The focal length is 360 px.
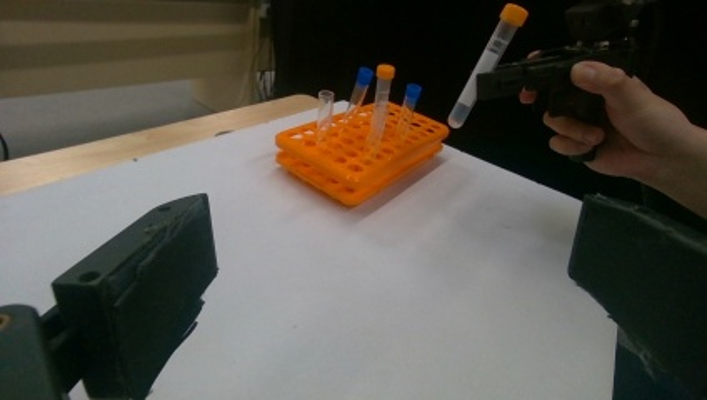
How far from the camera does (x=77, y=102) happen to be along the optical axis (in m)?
1.888

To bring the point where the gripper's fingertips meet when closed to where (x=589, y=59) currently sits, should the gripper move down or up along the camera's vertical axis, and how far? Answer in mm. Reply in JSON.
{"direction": "up", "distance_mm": 125}

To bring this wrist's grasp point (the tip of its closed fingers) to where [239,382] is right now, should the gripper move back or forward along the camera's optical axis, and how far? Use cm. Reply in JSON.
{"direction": "forward", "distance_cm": 11.7}

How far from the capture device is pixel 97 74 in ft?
4.411

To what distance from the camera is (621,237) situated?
80 mm

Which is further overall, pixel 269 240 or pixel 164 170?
pixel 164 170

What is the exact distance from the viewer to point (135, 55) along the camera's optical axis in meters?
1.417

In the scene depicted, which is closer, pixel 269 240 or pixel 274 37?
pixel 269 240

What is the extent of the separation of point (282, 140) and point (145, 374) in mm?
364

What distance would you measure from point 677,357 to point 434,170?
1.514 feet

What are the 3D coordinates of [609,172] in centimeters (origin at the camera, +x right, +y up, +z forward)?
(26.3, 2.8, 36.8)

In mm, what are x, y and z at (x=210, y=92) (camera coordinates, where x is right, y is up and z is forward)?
(-814, 617, 2065)

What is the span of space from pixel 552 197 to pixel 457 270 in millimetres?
253

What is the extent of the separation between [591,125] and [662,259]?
12.95 inches

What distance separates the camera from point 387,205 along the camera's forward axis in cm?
42.5

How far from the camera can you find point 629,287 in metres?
0.078

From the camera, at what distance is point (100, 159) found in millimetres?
431

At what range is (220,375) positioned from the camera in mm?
230

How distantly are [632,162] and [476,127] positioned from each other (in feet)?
2.289

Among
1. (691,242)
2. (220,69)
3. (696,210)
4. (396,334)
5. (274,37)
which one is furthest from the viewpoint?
(220,69)

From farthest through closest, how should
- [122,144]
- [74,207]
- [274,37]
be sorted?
[274,37] → [122,144] → [74,207]

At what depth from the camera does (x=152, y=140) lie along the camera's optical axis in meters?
0.490

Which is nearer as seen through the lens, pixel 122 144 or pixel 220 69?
pixel 122 144

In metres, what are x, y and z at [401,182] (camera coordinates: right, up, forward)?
(0.063, 0.023, 0.475)

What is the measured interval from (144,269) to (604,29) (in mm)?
388

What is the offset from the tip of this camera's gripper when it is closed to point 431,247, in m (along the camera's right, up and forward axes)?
(0.071, -0.047, 0.263)

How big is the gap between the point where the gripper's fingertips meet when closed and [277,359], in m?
0.182
